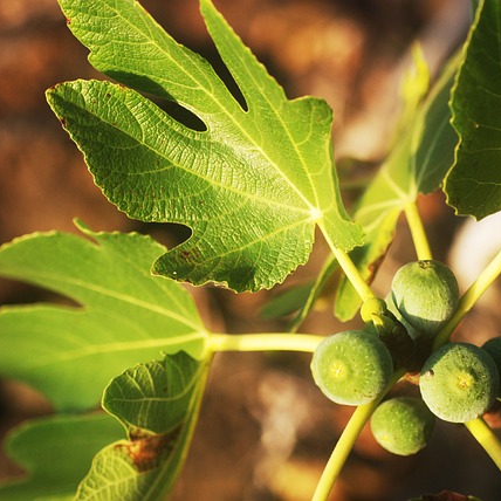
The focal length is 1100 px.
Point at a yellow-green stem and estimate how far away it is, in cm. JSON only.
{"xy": [493, 268], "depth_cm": 36.5}
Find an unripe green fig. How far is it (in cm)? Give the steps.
Position in the image: (459, 382)
Edges: (438, 416), (480, 348)
Span in pixels = √((480 - 438)² + (416 - 348)²) = 80 px
Physical span ≈ 2.5 cm
Depth = focal length × physical span / span in pixels = 1100 × 2.5 / 80 = 34.4 cm
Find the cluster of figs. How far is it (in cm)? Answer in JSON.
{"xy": [440, 372], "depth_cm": 34.1}
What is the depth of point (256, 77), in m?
0.352
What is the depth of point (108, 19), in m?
0.352
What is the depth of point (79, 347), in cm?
46.4
